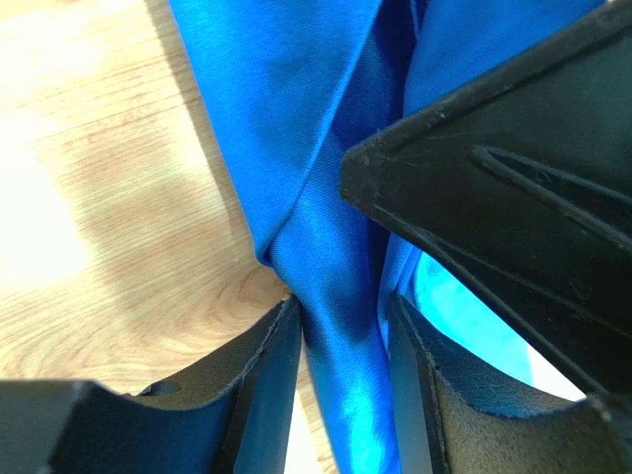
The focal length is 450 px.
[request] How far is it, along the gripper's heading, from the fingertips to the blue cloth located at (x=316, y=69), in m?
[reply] 0.032
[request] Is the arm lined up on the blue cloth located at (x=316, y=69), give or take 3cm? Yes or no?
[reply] no
